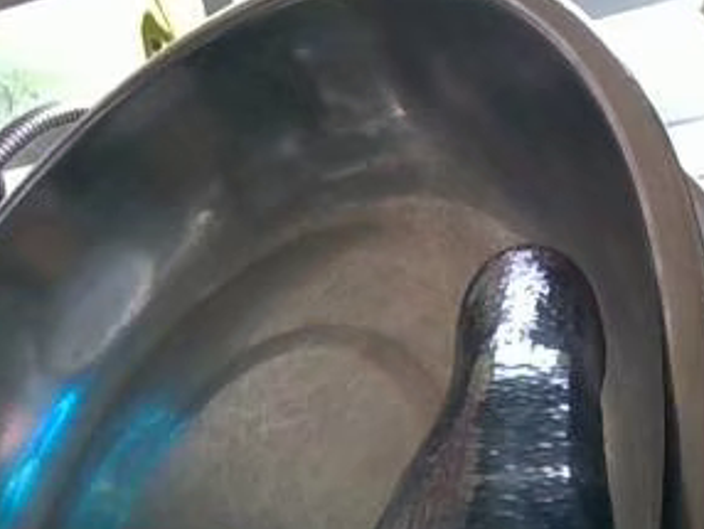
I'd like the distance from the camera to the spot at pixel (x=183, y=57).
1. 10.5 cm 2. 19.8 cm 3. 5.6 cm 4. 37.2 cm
2
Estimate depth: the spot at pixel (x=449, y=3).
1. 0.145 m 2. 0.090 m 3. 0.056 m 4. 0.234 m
1
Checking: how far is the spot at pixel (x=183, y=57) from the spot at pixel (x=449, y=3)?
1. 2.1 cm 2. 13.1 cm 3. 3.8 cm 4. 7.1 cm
4
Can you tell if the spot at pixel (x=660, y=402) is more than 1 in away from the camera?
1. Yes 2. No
1
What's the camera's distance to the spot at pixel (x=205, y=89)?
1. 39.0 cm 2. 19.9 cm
2
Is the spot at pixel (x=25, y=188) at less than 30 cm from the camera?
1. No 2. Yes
2
